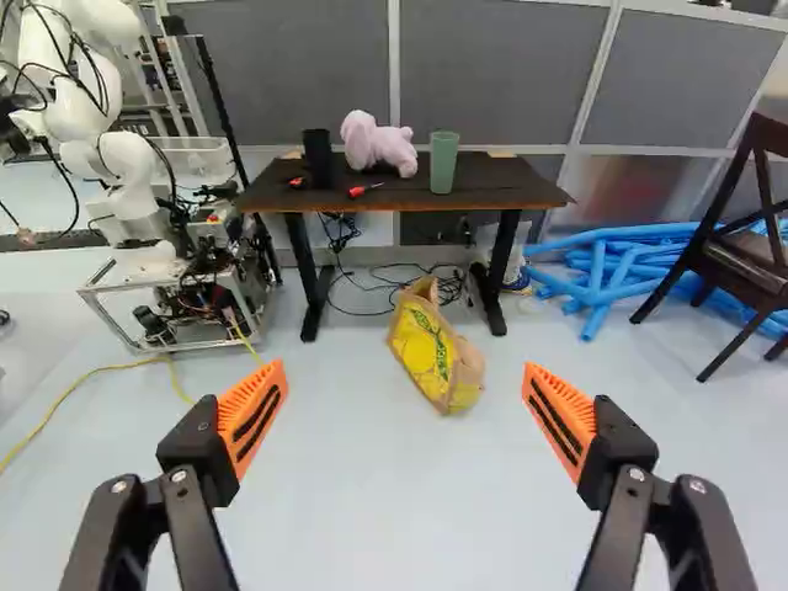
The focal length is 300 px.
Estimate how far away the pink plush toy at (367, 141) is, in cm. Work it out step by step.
Actual span ~ 26.0 cm
Endpoints: (341, 137), (415, 149)
Span in pixels = sqrt((415 - 341)**2 + (149 - 137)**2) = 75 px
Depth = focal length * actual span / span in pixels = 300 * 26.0 / 75 = 104.0 cm
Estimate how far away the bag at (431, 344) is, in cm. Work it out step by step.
Actual span ~ 46.5 cm
Endpoints: (401, 294), (468, 406)
Span in pixels = sqrt((468 - 401)**2 + (406 - 294)**2) = 131 px
Depth = focal length * actual span / span in pixels = 300 * 46.5 / 131 = 106.5 cm
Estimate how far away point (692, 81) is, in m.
1.244
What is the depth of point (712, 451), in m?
0.980
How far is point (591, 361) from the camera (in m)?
1.267
